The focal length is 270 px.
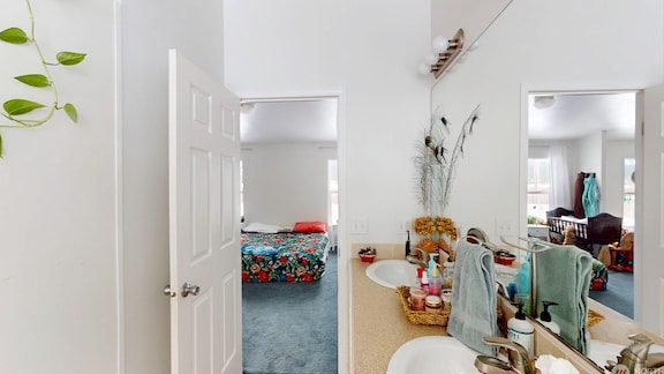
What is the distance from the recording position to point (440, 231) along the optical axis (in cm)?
162

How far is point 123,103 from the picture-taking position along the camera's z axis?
1081 mm

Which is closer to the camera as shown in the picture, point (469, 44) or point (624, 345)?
point (624, 345)

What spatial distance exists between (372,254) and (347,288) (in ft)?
0.96

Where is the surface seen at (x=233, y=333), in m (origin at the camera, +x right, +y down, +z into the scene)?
(-0.62, 0.92, 1.75)

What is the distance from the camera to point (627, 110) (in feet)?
1.79

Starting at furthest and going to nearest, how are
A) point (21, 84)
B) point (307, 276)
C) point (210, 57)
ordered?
point (307, 276)
point (210, 57)
point (21, 84)

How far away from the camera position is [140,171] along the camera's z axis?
3.84ft

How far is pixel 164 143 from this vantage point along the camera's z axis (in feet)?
4.28

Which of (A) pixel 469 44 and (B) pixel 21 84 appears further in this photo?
(A) pixel 469 44

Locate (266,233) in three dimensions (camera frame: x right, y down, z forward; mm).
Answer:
(-1195, 853, 5014)

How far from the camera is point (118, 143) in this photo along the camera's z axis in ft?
3.44

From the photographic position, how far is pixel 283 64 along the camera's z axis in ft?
5.93

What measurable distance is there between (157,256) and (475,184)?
1518mm

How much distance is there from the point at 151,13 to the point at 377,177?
1476 mm

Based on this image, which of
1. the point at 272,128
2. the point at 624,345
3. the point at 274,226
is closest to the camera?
the point at 624,345

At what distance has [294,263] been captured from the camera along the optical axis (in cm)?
374

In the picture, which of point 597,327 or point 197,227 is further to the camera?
point 197,227

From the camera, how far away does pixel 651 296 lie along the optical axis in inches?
20.8

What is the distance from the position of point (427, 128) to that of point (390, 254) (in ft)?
2.86

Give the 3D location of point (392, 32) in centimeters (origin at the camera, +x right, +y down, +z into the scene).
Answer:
(40, -102, 177)

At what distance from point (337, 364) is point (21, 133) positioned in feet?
7.00

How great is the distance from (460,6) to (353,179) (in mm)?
1127
